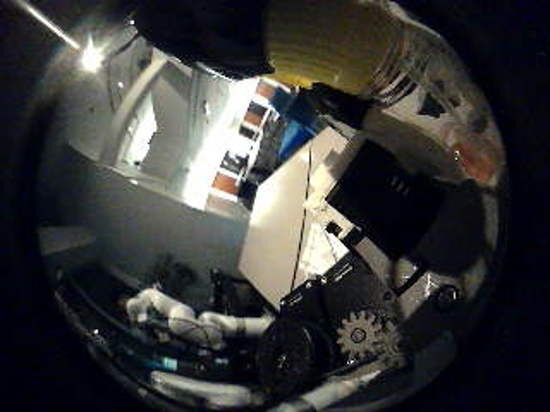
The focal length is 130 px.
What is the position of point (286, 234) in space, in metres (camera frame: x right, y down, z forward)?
(0.058, 0.147, 0.599)

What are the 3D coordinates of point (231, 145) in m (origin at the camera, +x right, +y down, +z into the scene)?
(-1.881, -2.568, 5.315)

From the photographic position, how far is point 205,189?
4822mm

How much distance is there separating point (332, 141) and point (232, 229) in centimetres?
204.5

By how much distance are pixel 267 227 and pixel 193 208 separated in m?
1.652

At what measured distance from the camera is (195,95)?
247.8 cm

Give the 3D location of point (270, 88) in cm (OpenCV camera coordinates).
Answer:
(-11.5, -434.6, 390.3)

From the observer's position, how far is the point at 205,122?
3899 mm

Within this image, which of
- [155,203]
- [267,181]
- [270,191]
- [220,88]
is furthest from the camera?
[220,88]

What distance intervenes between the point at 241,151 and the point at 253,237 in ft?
17.436

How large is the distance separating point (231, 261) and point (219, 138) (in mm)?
5272

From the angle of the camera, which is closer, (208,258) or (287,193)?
(287,193)

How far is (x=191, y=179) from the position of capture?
4.572 meters

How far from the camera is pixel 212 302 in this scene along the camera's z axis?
1088mm

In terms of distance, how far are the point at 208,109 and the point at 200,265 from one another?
15.242 ft

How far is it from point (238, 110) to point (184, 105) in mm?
2588

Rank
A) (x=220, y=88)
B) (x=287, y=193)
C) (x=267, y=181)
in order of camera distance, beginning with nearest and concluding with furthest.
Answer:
(x=287, y=193)
(x=267, y=181)
(x=220, y=88)

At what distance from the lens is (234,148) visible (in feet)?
17.675

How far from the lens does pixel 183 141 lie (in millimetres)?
3364

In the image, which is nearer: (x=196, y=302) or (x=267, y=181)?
(x=267, y=181)

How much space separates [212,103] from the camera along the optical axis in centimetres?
351.7

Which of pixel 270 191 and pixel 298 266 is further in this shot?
pixel 270 191

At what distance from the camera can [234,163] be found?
547.8 cm
